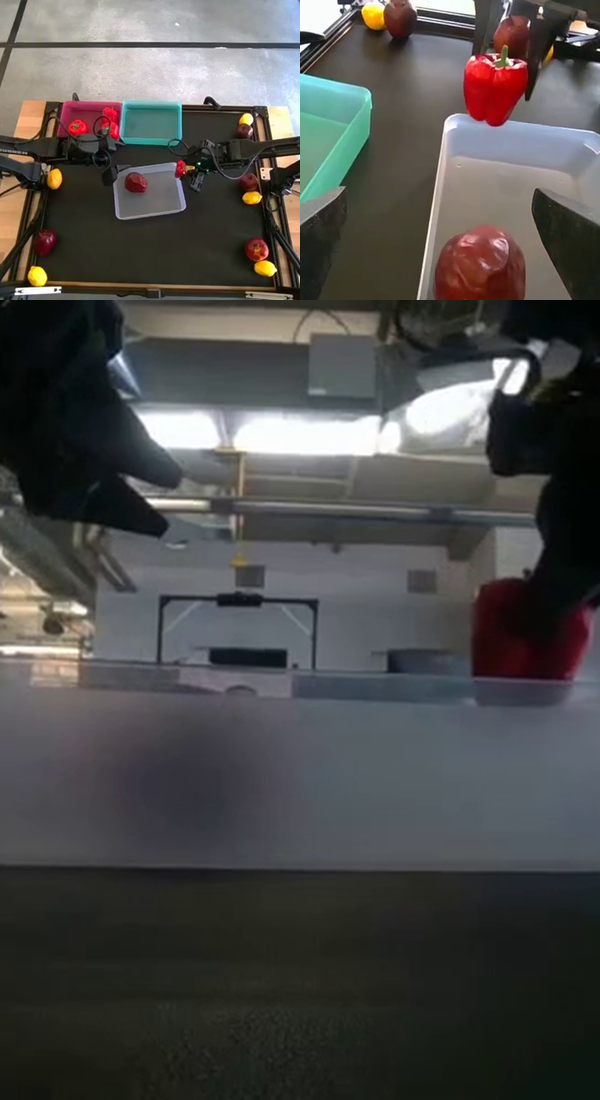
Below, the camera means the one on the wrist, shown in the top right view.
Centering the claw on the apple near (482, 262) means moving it 3.7 cm right and 8.6 cm down.
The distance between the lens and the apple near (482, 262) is 19.5 cm.
